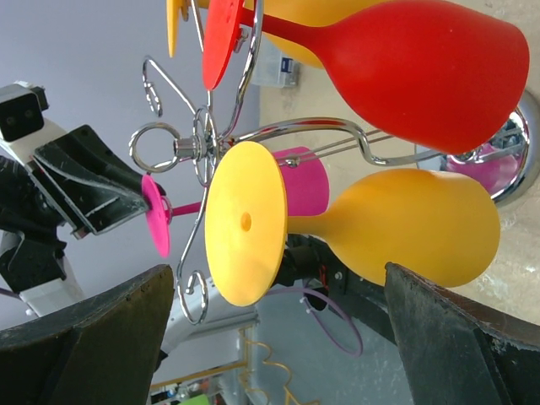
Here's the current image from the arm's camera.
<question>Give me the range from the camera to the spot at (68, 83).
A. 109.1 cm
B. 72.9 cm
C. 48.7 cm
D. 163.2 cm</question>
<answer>B</answer>
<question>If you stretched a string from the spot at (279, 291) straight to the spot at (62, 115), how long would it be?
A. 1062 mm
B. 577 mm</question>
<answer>B</answer>
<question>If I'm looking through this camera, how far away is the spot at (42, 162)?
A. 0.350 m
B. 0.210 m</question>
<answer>A</answer>
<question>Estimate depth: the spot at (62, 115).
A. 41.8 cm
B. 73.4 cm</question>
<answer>B</answer>
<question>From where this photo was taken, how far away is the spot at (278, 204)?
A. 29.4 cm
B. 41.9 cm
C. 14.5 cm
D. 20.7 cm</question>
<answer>C</answer>
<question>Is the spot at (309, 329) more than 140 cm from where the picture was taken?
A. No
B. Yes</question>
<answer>A</answer>
